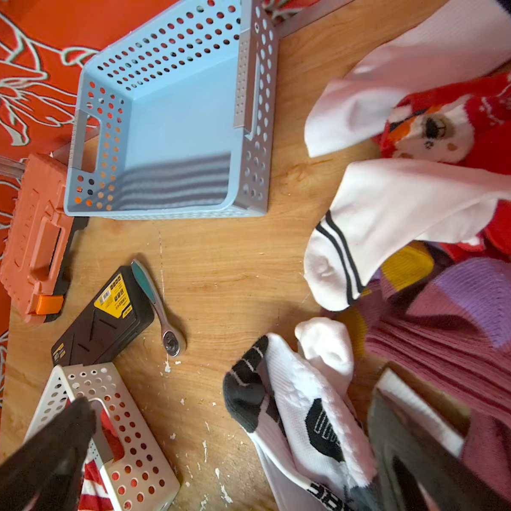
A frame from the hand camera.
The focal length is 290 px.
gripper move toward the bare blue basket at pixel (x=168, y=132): 9.6cm to the left, 4.3cm up and 38.3cm forward
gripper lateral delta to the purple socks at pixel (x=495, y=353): 14.4cm to the right
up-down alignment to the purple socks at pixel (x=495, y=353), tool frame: 3.1cm down
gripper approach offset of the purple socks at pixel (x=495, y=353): 5.6cm
